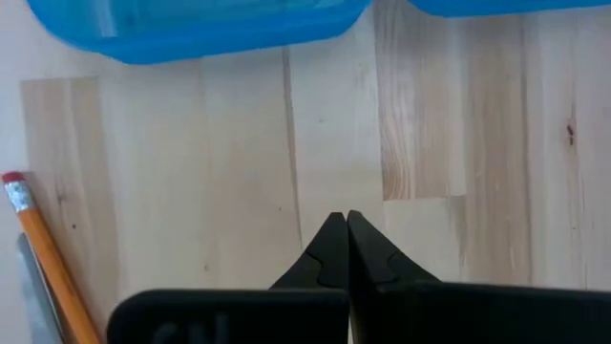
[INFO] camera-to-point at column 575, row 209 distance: 16.2 centimeters
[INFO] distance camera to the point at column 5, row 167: 14.9 centimeters
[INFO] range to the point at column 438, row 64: 15.6 centimeters
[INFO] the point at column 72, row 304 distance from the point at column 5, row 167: 7.4 centimeters
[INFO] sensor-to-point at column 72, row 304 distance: 15.0 centimeters
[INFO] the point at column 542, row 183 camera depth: 16.1 centimeters
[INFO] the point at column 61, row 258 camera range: 15.2 centimeters
